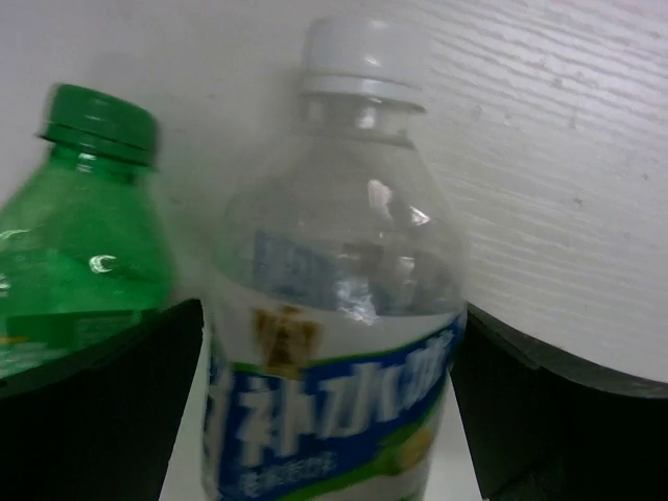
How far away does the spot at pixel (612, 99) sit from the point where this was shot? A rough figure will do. It's 13 centimetres away.
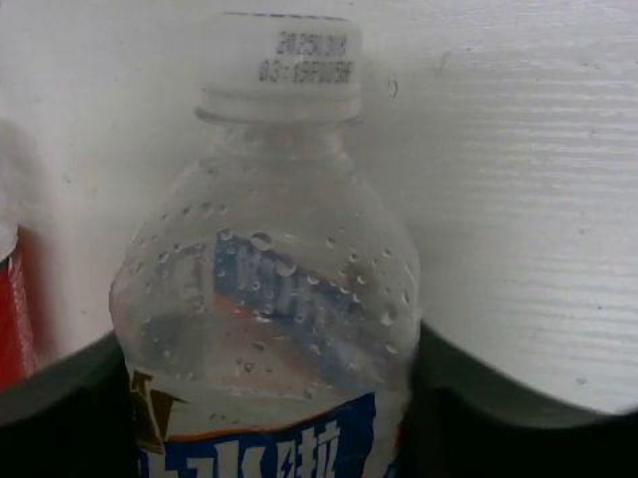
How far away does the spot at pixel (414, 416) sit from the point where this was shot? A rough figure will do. It's 9 centimetres away.
